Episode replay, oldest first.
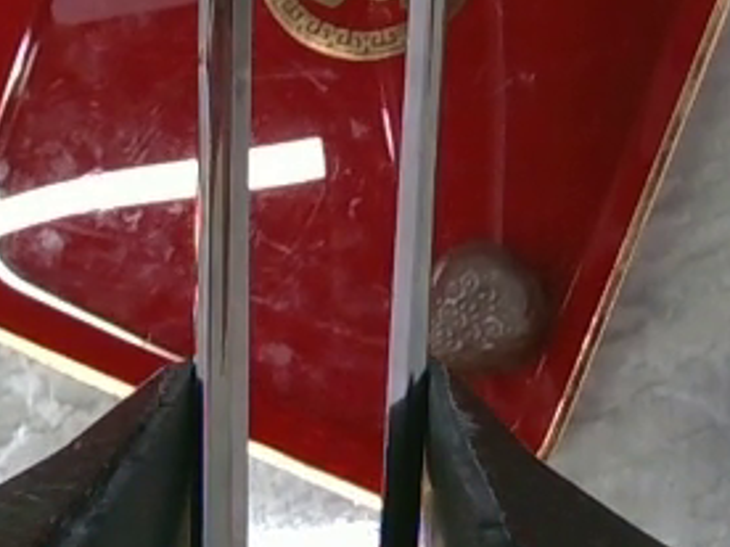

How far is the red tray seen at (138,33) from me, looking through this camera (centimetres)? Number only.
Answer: 25.9
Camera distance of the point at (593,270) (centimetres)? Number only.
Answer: 23.1
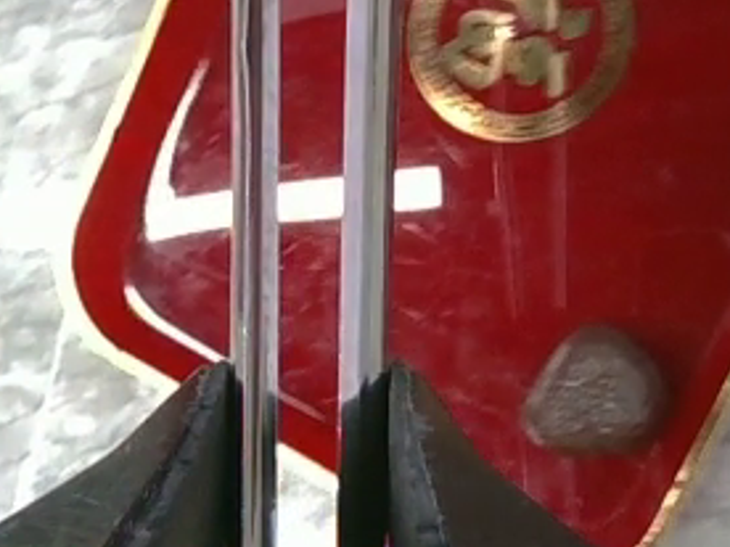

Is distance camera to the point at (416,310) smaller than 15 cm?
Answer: no
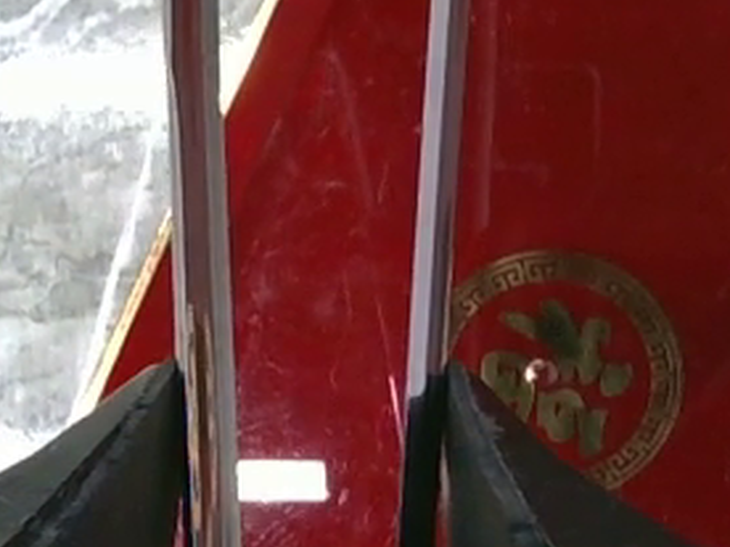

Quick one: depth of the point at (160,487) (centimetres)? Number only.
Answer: 12.7
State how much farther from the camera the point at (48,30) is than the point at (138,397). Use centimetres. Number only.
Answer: 10.1
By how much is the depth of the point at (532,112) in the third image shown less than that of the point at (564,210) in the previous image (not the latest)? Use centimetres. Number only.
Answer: 3.9
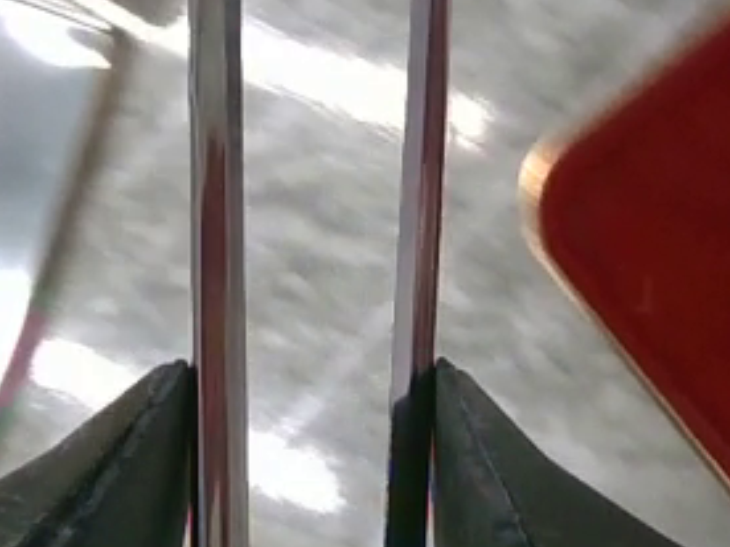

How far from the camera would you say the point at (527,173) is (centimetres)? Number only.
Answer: 34.0
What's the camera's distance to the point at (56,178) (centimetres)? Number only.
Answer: 38.0
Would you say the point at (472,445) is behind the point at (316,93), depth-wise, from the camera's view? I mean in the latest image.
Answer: no
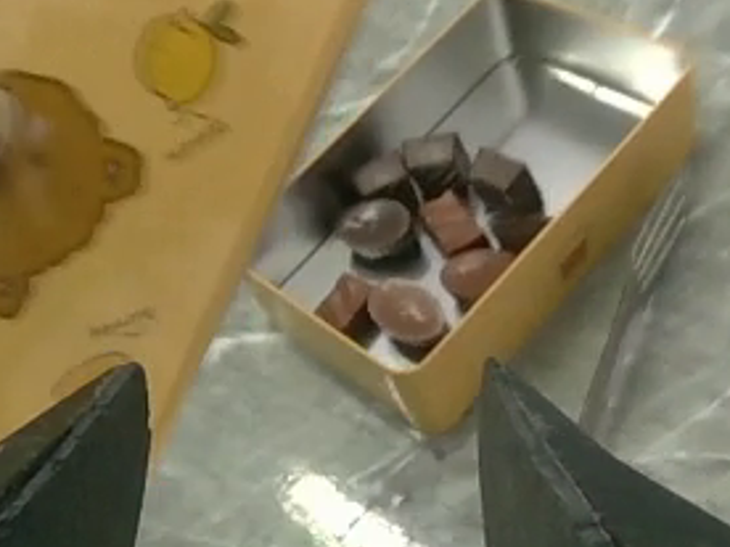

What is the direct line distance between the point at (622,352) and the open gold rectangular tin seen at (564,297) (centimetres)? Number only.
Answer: 3.4
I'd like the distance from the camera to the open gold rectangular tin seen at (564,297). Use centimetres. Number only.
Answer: 43.9
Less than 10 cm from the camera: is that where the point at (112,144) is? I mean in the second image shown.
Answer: no
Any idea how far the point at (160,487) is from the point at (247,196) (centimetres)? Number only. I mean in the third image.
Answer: 10.9
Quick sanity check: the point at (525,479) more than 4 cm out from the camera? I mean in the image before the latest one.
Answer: yes
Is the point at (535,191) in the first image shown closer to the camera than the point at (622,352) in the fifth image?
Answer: yes
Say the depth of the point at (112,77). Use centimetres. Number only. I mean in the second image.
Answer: 29.5
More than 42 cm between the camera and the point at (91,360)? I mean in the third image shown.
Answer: no
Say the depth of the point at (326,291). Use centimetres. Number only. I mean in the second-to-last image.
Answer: 35.7
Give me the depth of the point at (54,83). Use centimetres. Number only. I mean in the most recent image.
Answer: 23.4
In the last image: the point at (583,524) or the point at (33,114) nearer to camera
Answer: point at (583,524)
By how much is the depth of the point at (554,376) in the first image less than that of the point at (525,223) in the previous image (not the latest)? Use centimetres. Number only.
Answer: 11.1
